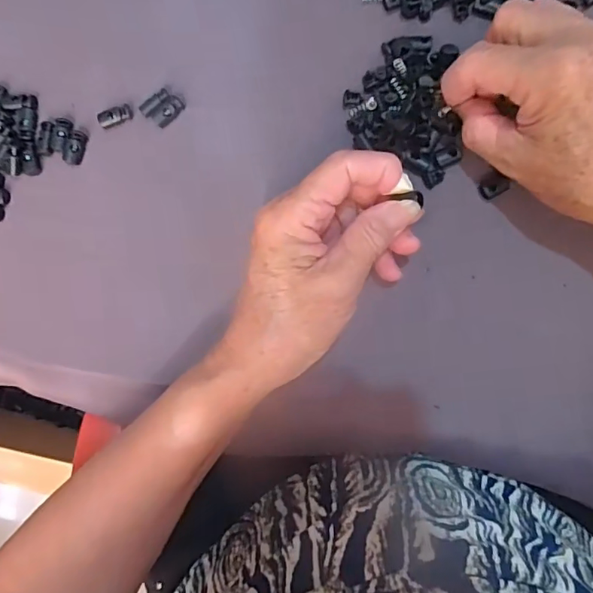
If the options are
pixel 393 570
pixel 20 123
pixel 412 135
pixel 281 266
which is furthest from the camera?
pixel 20 123

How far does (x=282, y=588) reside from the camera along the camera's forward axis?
10.91 inches

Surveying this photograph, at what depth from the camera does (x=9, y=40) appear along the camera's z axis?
1.108 ft

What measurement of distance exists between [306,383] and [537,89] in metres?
0.189

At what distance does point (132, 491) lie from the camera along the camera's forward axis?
250 millimetres

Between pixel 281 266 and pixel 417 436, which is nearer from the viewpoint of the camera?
pixel 281 266

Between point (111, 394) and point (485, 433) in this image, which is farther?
point (111, 394)

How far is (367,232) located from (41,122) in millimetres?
230

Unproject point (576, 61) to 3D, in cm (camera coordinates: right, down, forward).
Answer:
(12.1, -10.2, 21.6)

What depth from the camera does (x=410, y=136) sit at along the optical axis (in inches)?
11.36

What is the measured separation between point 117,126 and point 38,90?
0.206 ft

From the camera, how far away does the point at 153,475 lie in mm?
251

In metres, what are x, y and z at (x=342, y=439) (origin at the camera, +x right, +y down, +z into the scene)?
(0.029, 0.089, 0.313)

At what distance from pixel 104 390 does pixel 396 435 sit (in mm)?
182

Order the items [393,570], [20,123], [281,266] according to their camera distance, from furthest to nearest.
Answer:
[20,123], [393,570], [281,266]

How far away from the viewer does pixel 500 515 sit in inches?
11.33

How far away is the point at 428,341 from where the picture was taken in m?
0.287

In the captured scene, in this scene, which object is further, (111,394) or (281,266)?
(111,394)

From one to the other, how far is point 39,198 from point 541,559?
37.1 cm

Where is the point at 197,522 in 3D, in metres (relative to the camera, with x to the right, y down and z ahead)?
(-0.079, 0.180, 0.397)

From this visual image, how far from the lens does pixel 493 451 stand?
0.285 meters

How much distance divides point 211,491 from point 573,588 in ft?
0.843

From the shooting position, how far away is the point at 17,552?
10.16 inches
